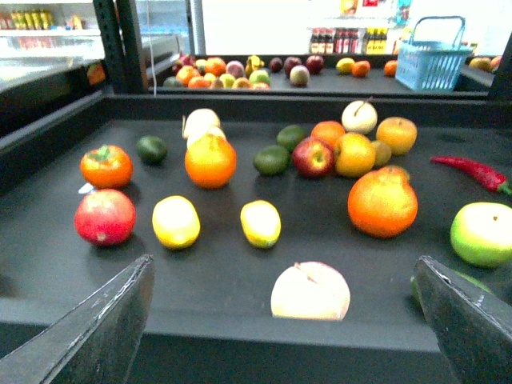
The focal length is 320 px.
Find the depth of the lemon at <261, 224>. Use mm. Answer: 456 mm
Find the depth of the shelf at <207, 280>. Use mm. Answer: 414 mm
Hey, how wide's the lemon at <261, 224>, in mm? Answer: 59 mm
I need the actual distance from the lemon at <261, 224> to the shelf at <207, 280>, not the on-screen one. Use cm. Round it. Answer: 11 cm
